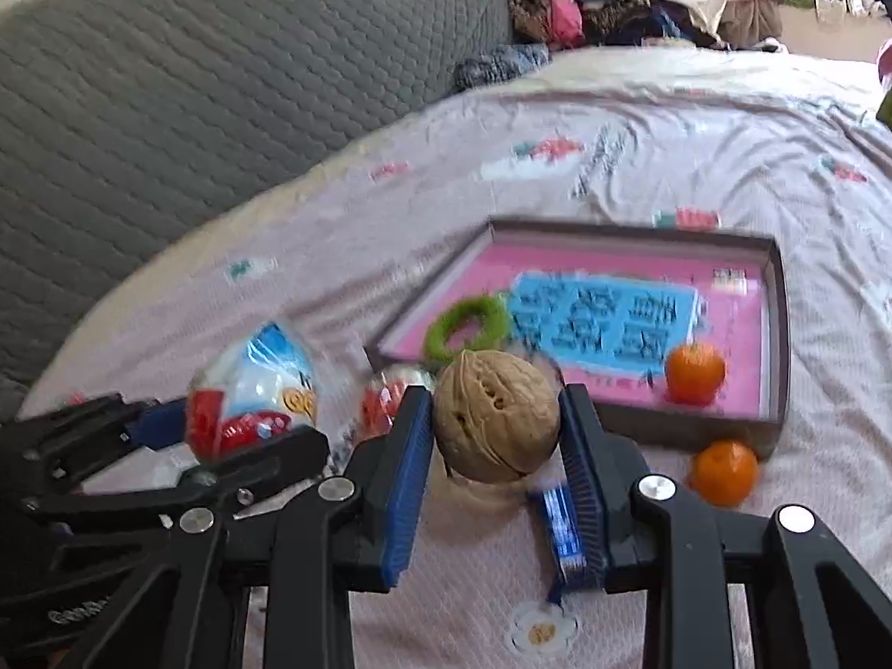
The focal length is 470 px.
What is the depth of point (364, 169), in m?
0.793
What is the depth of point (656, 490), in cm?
7.6
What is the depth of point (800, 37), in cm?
202.8
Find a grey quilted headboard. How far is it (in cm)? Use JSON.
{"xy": [124, 108], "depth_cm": 58.1}
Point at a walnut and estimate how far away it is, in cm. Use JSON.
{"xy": [496, 406], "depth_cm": 10.7}
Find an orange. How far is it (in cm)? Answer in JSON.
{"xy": [726, 469], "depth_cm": 21.4}
